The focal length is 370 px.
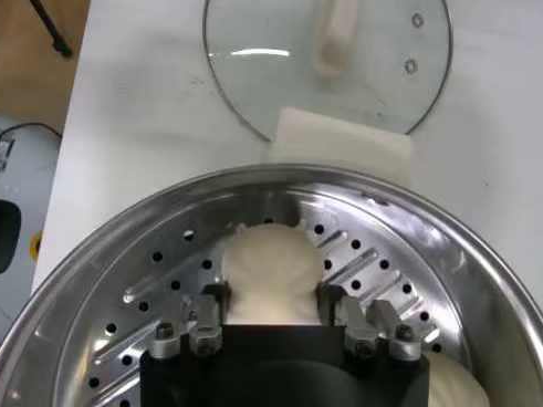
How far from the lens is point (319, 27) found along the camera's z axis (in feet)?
1.314

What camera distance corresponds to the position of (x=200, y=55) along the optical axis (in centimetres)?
40.2

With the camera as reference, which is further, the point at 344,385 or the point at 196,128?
the point at 196,128

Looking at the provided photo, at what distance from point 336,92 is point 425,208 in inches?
10.03

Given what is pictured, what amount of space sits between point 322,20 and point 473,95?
19.8 centimetres

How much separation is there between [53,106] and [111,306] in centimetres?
112.9

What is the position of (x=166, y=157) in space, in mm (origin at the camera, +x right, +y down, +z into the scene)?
(-113, -49, 388)

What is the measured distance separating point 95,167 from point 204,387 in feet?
1.046

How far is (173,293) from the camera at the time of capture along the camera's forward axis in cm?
25.4

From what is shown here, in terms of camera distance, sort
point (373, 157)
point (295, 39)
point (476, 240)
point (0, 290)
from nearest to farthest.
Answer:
point (476, 240) < point (373, 157) < point (295, 39) < point (0, 290)

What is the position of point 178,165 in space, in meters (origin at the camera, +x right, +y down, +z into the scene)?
(-0.100, -0.041, 0.389)

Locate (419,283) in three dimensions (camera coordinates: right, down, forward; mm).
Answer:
(99, 54, 249)

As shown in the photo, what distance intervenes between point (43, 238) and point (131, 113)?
161mm

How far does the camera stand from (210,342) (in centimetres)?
14.5

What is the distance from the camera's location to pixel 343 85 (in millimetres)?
414

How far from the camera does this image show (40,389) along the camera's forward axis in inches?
7.65

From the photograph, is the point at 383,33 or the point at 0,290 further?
the point at 0,290

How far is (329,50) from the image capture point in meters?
0.367

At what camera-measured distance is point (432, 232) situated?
206mm

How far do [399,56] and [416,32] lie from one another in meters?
0.036

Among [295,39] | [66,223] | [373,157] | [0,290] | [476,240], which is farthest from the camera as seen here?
[0,290]

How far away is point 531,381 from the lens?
0.197m

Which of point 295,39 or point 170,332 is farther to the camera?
point 295,39
